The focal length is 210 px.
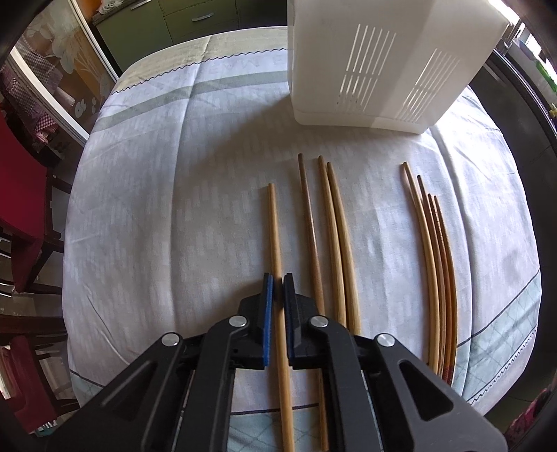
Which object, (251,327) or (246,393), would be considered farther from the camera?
(246,393)

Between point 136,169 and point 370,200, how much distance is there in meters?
0.189

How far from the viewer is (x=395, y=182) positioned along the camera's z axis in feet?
0.473

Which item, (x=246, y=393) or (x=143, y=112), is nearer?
(x=246, y=393)

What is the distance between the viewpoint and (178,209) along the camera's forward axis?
14.1 cm

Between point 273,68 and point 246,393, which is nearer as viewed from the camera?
point 246,393

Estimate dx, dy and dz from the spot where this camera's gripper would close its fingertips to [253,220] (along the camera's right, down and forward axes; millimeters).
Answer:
(-15, -40, 7)

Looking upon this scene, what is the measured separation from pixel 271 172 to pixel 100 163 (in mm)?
177

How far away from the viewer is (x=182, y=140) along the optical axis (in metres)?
0.156

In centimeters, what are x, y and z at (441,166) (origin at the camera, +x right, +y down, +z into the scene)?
(15.2, -5.6, 14.9)

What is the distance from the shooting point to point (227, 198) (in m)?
0.142

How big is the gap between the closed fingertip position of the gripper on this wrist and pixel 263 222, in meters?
0.040

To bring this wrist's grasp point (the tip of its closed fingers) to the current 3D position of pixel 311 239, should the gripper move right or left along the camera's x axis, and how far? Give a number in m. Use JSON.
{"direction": "right", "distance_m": 0.021}

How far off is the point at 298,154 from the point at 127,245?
14.5cm

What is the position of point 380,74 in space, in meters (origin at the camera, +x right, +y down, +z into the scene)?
(0.065, -0.097, 0.097)

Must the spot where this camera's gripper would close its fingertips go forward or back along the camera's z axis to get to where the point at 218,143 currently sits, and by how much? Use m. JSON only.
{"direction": "forward", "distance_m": 0.023}

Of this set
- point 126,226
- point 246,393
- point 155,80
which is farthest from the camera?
point 155,80

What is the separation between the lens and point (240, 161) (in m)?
0.149

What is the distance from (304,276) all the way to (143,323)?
0.390 ft

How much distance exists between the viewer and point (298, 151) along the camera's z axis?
15.1 centimetres

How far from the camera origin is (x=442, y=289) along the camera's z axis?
12.1cm

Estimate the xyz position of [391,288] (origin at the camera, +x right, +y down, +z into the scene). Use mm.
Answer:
(76, 40, 125)

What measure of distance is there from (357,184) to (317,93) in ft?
0.230

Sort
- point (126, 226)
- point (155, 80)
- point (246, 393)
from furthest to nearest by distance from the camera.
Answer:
point (155, 80) > point (126, 226) > point (246, 393)

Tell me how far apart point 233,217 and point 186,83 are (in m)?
0.169

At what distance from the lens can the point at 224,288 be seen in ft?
0.417

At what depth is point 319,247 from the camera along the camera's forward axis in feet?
0.436
